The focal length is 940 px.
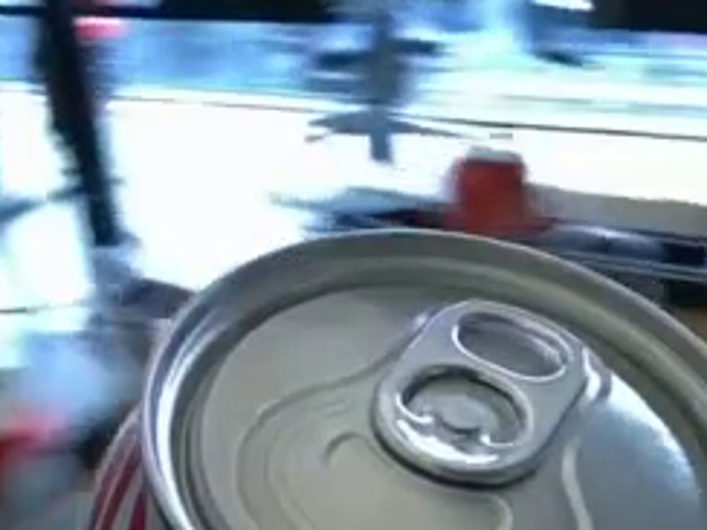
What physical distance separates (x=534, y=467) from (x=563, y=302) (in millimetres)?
22

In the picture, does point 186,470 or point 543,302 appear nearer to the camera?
point 186,470

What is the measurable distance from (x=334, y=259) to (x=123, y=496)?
0.033m

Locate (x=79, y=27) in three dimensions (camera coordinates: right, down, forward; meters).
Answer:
(-0.574, -0.489, 1.985)

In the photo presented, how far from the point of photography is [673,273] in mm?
637

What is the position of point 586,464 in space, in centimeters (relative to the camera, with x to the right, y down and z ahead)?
(2.1, 1.8, 8.6)

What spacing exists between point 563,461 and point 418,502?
15mm

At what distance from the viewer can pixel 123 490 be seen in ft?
0.266

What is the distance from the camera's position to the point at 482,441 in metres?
0.084

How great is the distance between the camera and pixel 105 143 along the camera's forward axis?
211.4cm

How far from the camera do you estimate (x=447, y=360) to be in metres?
0.089

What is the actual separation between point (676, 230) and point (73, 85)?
5.268ft

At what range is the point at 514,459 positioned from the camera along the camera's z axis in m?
0.082

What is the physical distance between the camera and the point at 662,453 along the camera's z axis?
0.089 metres

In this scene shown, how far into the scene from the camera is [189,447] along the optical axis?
78 mm

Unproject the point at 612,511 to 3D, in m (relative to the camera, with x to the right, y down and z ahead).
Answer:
(0.023, 0.022, 0.082)

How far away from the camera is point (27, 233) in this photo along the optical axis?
2945 millimetres
